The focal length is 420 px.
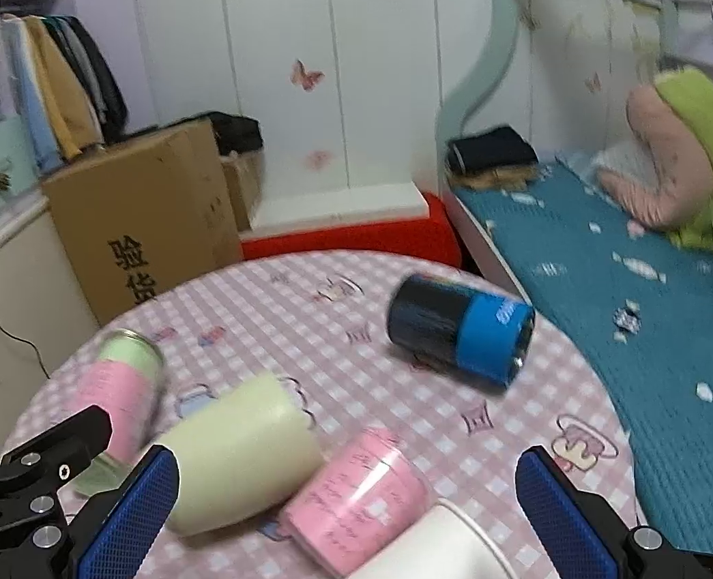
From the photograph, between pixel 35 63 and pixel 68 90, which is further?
pixel 68 90

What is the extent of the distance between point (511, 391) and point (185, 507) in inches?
9.84

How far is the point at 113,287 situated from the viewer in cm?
109.7

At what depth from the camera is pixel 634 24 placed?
1.31m

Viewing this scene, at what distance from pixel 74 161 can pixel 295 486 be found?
1292 mm

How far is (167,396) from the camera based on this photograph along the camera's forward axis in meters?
0.35

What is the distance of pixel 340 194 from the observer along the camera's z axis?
1.67m

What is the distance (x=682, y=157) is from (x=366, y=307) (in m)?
1.23

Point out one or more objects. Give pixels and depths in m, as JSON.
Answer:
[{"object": "cream cup", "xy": [237, 455], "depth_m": 0.215}, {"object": "pink cup", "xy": [356, 499], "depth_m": 0.187}]

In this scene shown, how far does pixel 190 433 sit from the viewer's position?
8.67 inches

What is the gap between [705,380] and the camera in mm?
600

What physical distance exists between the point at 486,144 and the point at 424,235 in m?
0.42

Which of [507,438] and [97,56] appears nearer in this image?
[507,438]

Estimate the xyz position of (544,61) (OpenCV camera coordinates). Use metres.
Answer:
(0.783, -0.970, 1.454)

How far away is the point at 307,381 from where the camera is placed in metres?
0.35

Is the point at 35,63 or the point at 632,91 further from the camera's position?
the point at 632,91

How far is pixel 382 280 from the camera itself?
47.0 centimetres

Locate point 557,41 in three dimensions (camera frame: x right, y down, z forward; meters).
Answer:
(0.838, -1.057, 1.399)
